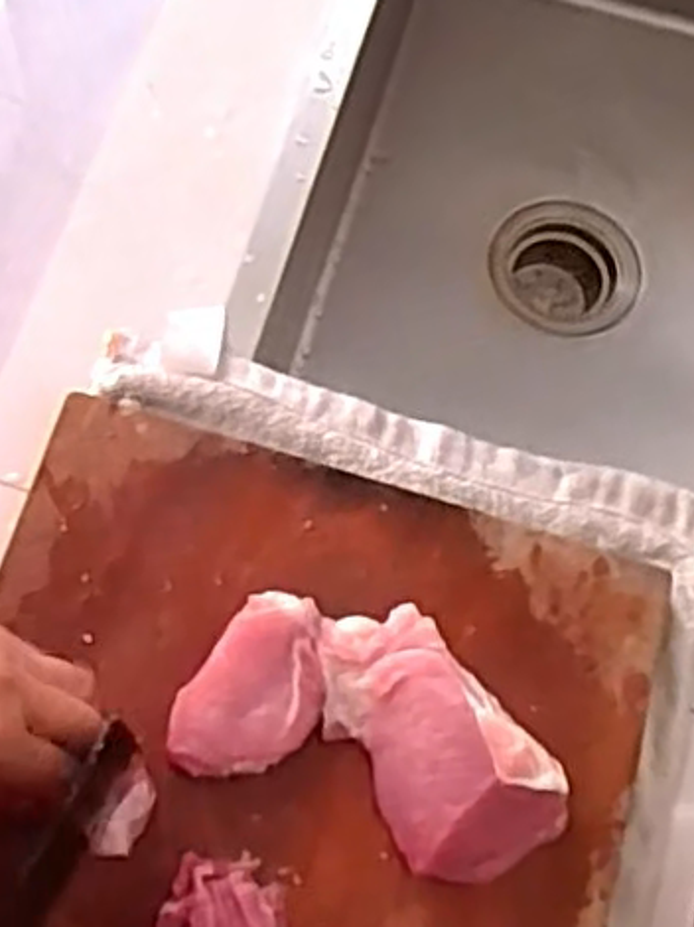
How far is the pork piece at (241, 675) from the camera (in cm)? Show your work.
Edge pixels: (313, 600), (184, 772)
Actual span ≈ 9.5 cm
Span in the image = √((313 − 184)² + (772 − 600)²) = 215 px
Focal length ≈ 1180 px
Distance from the camera = focal length × actual span / span in the image = 1180 × 9.5 / 215 = 52.1 cm
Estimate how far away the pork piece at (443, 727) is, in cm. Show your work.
Edge pixels: (328, 619), (495, 878)
Actual span ≈ 13.3 cm
Span in the image = √((495 − 328)² + (878 − 619)²) = 308 px
Distance from the camera = focal length × actual span / span in the image = 1180 × 13.3 / 308 = 51.0 cm
